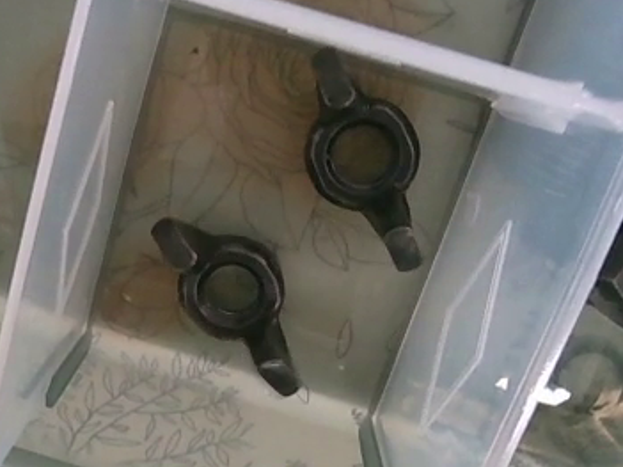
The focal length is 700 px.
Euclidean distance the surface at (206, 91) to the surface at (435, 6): 45 mm
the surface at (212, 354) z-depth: 148 mm
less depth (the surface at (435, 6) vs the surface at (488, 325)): the surface at (488, 325)
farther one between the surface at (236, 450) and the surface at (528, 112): the surface at (236, 450)
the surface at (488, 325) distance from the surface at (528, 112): 33 mm
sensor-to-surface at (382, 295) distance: 147 mm
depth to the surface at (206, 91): 135 mm
